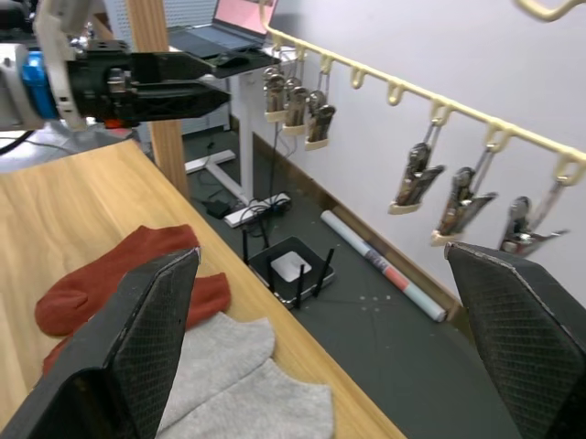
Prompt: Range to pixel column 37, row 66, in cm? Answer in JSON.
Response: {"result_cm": 25.6}

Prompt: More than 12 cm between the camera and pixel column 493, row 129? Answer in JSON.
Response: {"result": true}

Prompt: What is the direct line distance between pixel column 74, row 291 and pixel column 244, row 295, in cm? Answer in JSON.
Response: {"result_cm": 18.4}

